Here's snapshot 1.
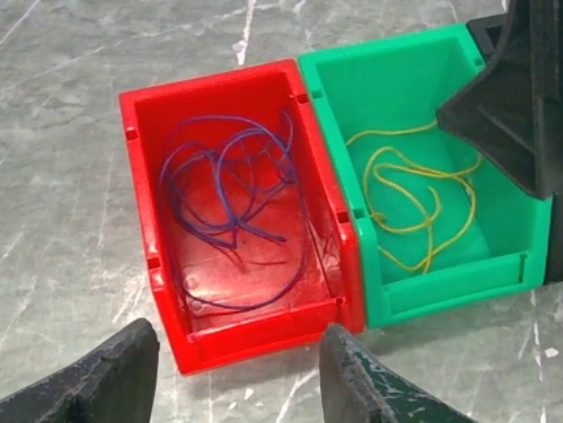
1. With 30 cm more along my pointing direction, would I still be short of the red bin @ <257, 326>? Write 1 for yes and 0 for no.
0
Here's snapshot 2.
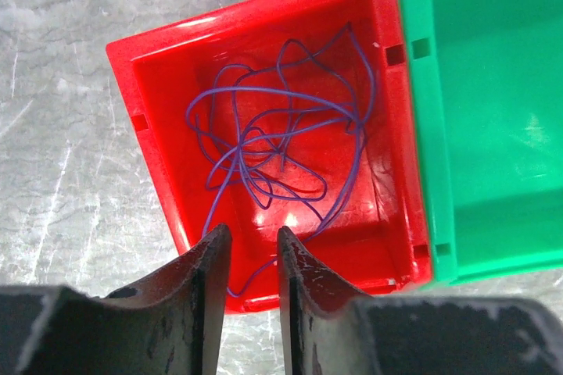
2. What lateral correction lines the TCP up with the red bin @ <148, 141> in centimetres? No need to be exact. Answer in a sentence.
It's 5 cm to the left.
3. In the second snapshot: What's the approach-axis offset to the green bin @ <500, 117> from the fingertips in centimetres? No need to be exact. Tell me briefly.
8 cm from the fingertips.
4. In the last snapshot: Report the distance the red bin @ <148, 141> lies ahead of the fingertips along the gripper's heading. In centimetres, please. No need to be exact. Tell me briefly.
Around 3 cm to go.
